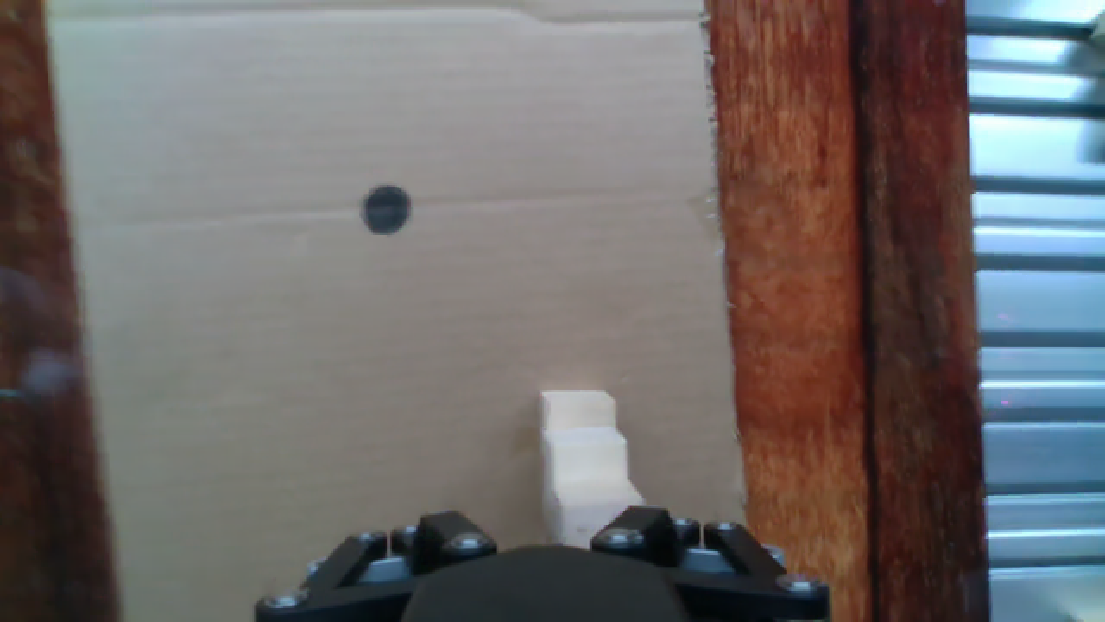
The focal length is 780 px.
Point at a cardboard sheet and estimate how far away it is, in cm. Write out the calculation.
Position in the image: (328, 356)
Endpoints: (86, 315), (721, 260)
Apparent span = sqrt((721 - 86)**2 + (315 - 260)**2) = 637 px
Actual span ~ 28.6 cm
Distance from the camera = focal length * actual span / apparent span = 780 * 28.6 / 637 = 35.0 cm
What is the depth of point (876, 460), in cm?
39.5
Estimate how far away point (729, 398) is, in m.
0.380
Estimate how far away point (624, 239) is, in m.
0.367
